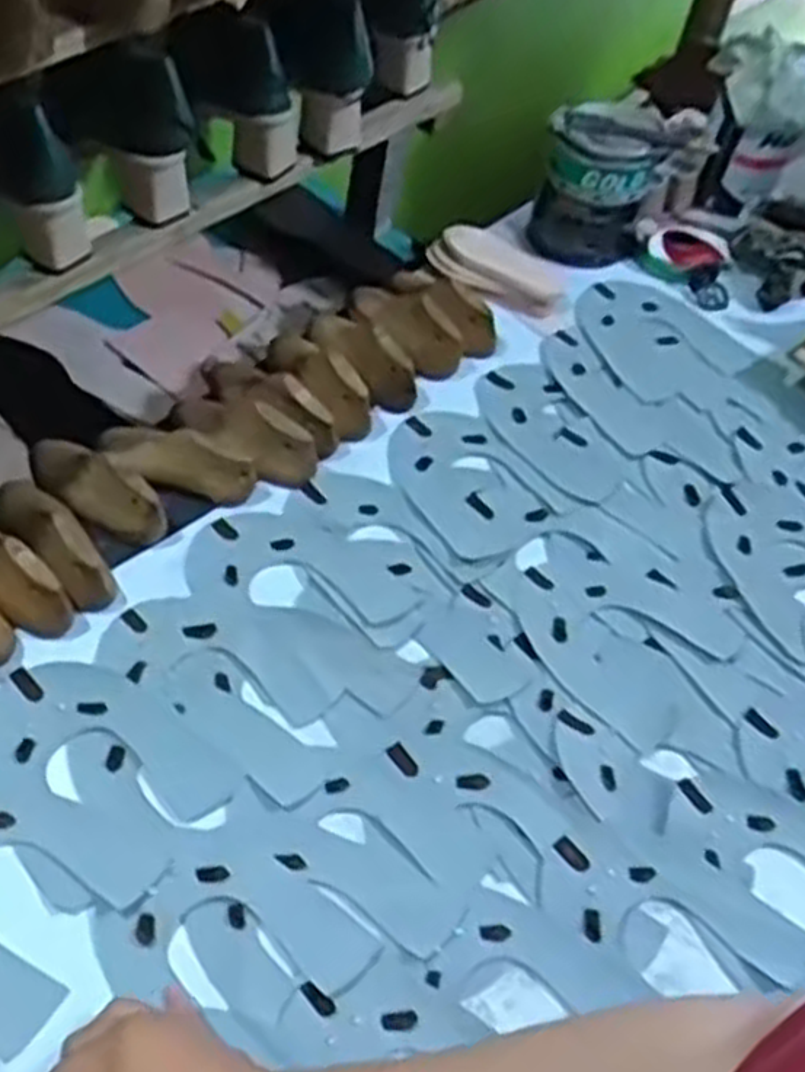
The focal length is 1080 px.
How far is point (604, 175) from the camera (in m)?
1.053
